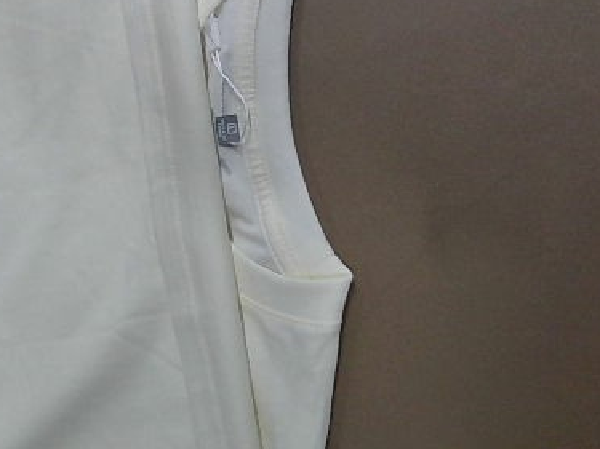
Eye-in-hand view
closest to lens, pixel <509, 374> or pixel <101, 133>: Pixel <509, 374>.
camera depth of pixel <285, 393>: 36.7 cm.
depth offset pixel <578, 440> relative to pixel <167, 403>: -7.4 cm.
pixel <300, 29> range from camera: 35.5 cm.
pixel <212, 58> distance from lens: 37.3 cm.
